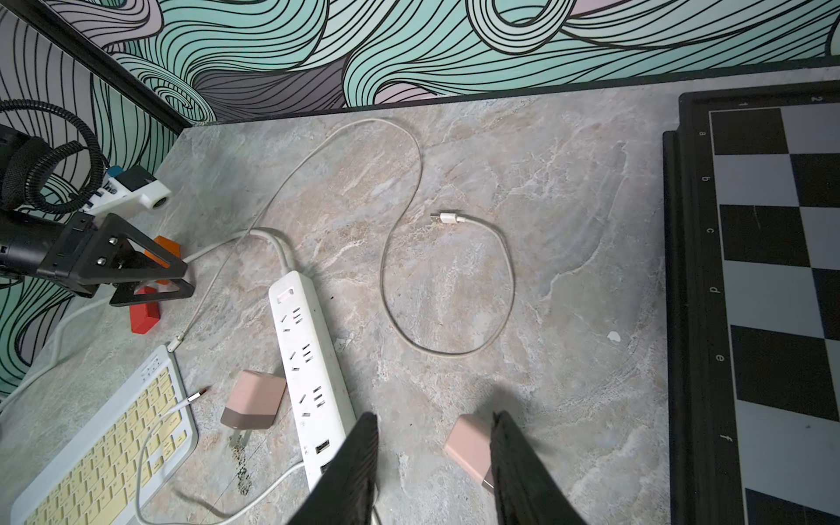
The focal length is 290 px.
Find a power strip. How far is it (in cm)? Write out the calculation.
Pixel: (322, 409)
Edges: (287, 383), (341, 372)
Apparent size = sqrt((341 - 287)^2 + (383 - 372)^2) = 55 px
Physical size: about 4.9 cm
Depth = focal length * physical size / apparent size = 290 * 4.9 / 55 = 25.8 cm
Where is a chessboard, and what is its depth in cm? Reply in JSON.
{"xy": [754, 146], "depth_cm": 20.6}
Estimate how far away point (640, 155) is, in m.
0.270
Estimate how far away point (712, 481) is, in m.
0.154
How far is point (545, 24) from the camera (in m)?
0.324
